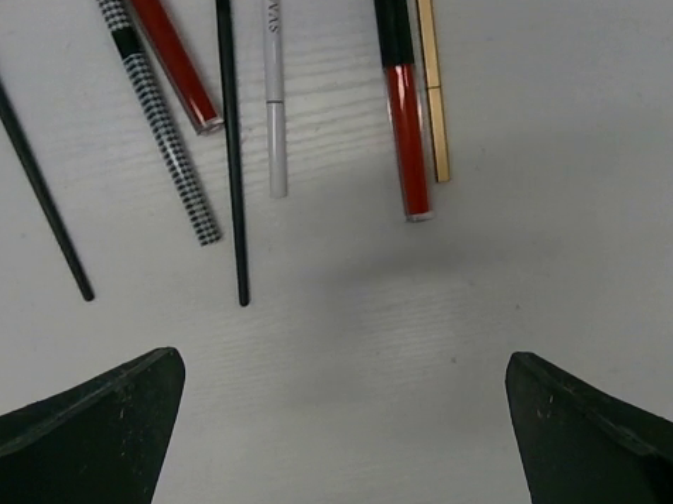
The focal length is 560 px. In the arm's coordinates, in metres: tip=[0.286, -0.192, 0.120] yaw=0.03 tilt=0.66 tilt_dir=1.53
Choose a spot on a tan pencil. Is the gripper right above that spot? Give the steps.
Tan pencil: pixel (431, 64)
Where the gripper would land: (341, 282)
Gap right in the image ≈ 0.039 m
Gap up in the image ≈ 0.094 m
Image right, in the arm's axes = (cos(yaw), sin(yaw)) = (cos(0.03), sin(0.03)) = (1.000, 0.030)
Image up, in the arm's axes = (-sin(yaw), cos(yaw)) = (-0.030, 1.000)
Move = gap right × image right + gap up × image up = 0.039 × (1.000, 0.030) + 0.094 × (-0.030, 1.000) = (0.036, 0.095) m
Goal = tip + move = (0.286, -0.192) + (0.036, 0.095) = (0.322, -0.097) m
Distance to move = √(0.036² + 0.095²) = 0.102 m
Lined up (within 0.02 m)? 0.102 ≥ 0.02, so no
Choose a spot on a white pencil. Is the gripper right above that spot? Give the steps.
White pencil: pixel (274, 78)
Where the gripper would land: (341, 282)
Gap right in the image ≈ -0.027 m
Gap up in the image ≈ 0.089 m
Image right, in the arm's axes = (cos(yaw), sin(yaw)) = (cos(0.03), sin(0.03)) = (1.000, 0.030)
Image up, in the arm's axes = (-sin(yaw), cos(yaw)) = (-0.030, 1.000)
Move = gap right × image right + gap up × image up = -0.027 × (1.000, 0.030) + 0.089 × (-0.030, 1.000) = (-0.030, 0.088) m
Goal = tip + move = (0.286, -0.192) + (-0.030, 0.088) = (0.256, -0.104) m
Distance to move = √((-0.030)² + 0.088²) = 0.093 m
Lined up (within 0.02 m)? 0.093 ≥ 0.02, so no
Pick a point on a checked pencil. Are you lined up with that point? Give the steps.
Checked pencil: pixel (159, 120)
Where the gripper would land: (341, 282)
Gap right in the image ≈ -0.076 m
Gap up in the image ≈ 0.071 m
Image right, in the arm's axes = (cos(yaw), sin(yaw)) = (cos(0.03), sin(0.03)) = (1.000, 0.030)
Image up, in the arm's axes = (-sin(yaw), cos(yaw)) = (-0.030, 1.000)
Move = gap right × image right + gap up × image up = -0.076 × (1.000, 0.030) + 0.071 × (-0.030, 1.000) = (-0.078, 0.069) m
Goal = tip + move = (0.286, -0.192) + (-0.078, 0.069) = (0.208, -0.123) m
Distance to move = √((-0.078)² + 0.069²) = 0.104 m
Lined up (within 0.02 m)? 0.104 ≥ 0.02, so no
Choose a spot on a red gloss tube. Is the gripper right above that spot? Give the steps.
Red gloss tube: pixel (402, 106)
Where the gripper would land: (341, 282)
Gap right in the image ≈ 0.026 m
Gap up in the image ≈ 0.076 m
Image right, in the arm's axes = (cos(yaw), sin(yaw)) = (cos(0.03), sin(0.03)) = (1.000, 0.030)
Image up, in the arm's axes = (-sin(yaw), cos(yaw)) = (-0.030, 1.000)
Move = gap right × image right + gap up × image up = 0.026 × (1.000, 0.030) + 0.076 × (-0.030, 1.000) = (0.024, 0.077) m
Goal = tip + move = (0.286, -0.192) + (0.024, 0.077) = (0.310, -0.115) m
Distance to move = √(0.024² + 0.077²) = 0.081 m
Lined up (within 0.02 m)? 0.081 ≥ 0.02, so no
